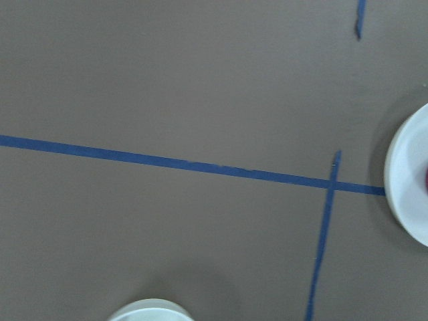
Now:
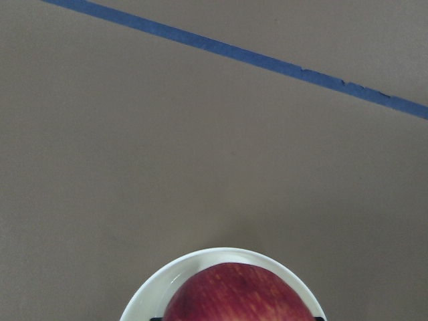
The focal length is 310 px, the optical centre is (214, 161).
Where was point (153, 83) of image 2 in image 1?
[62, 190]
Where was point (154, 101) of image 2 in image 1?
[66, 204]
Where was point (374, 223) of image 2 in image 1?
[236, 258]
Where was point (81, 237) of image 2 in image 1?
[29, 311]
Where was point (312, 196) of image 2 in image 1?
[192, 249]
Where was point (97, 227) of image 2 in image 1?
[40, 302]
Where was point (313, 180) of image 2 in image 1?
[191, 238]
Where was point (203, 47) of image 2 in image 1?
[97, 156]
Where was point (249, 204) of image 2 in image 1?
[149, 263]
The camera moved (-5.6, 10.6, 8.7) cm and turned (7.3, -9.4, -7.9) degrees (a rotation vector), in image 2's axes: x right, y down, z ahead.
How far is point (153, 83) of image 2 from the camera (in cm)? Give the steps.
In image 1: (62, 190)
Lens distortion: small
Corrected for the turn = (62, 190) rotated by (-7.3, 9.4, 7.9) degrees = (114, 210)
Shift in y = 210 − 83 = 127 px
Pixels from centre = 210 − 161 = 49 px
Depth = (focal length × move down − pixels from centre × move ahead) ÷ shift = (310 × 10.6 − 49 × 8.7) ÷ 127 = (3286 − 426.3) ÷ 127 = 2859.7 ÷ 127 = 22.5 cm
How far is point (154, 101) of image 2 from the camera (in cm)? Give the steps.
In image 1: (66, 204)
Lens distortion: small
Corrected for the turn = (66, 204) rotated by (-7.3, 9.4, 7.9) degrees = (115, 224)
Shift in y = 224 − 101 = 123 px
Pixels from centre = 224 − 161 = 63 px
Depth = (focal length × move down − pixels from centre × move ahead) ÷ shift = (310 × 10.6 − 63 × 8.7) ÷ 123 = (3286 − 548.1) ÷ 123 = 2737.9 ÷ 123 = 22.3 cm
